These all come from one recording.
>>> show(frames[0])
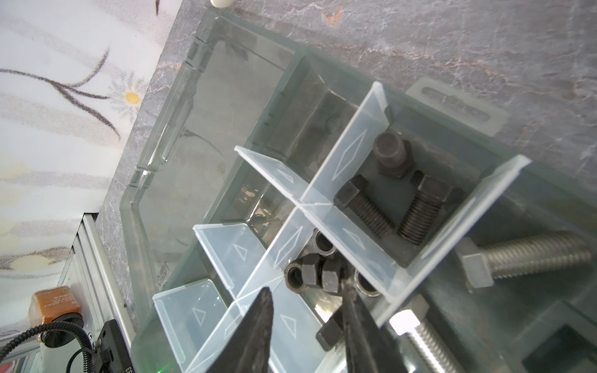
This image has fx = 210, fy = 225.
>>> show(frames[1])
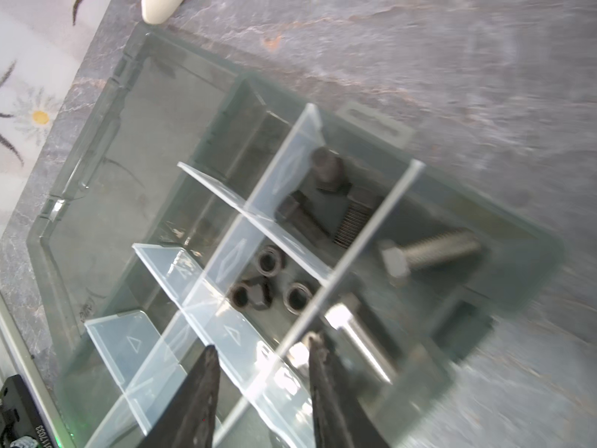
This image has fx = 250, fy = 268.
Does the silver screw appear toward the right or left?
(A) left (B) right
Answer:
B
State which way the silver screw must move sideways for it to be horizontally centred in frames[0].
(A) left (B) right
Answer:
A
